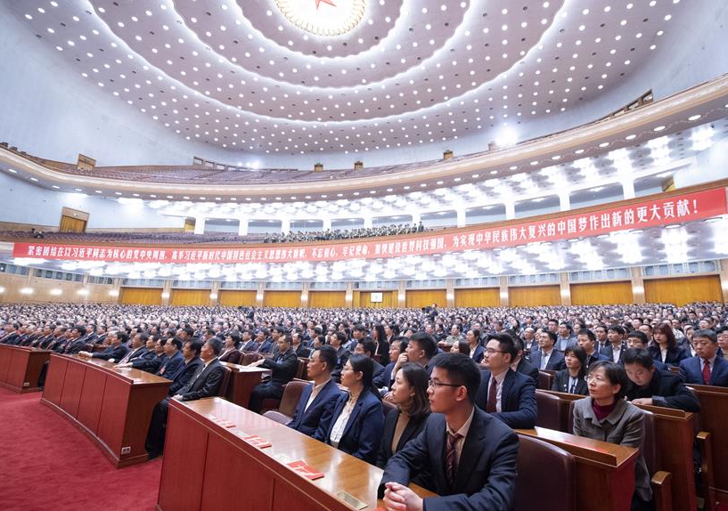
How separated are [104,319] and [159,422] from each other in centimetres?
1082

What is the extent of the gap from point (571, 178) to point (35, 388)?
1863 cm

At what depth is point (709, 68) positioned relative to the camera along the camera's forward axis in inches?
477

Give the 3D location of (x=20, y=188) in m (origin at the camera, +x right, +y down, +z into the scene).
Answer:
(-17.22, -3.37, 17.17)

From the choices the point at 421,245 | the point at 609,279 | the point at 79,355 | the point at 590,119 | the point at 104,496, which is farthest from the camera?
the point at 590,119

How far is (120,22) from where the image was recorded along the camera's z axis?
1556 cm

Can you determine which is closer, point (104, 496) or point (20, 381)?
point (104, 496)

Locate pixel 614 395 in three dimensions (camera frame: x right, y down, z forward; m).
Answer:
(1.36, 0.76, 1.92)

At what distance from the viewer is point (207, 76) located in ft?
61.2

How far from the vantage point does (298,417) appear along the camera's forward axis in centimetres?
249

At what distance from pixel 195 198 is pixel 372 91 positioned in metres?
11.6

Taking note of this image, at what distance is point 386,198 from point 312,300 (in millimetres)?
7460

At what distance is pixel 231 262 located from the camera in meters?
15.3

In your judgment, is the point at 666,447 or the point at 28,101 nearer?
the point at 666,447

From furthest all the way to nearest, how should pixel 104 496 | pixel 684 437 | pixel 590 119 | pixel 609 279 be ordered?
pixel 590 119 → pixel 609 279 → pixel 104 496 → pixel 684 437

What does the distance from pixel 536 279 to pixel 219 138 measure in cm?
2285

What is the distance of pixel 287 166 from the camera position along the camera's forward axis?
27.2 meters

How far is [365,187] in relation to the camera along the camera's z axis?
17.7 m

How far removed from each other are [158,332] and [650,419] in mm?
7143

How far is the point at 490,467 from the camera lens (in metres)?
1.23

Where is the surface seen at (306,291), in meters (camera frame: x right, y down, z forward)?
(-3.44, 2.13, 20.58)

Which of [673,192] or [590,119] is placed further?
[590,119]

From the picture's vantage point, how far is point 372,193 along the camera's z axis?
18594 mm
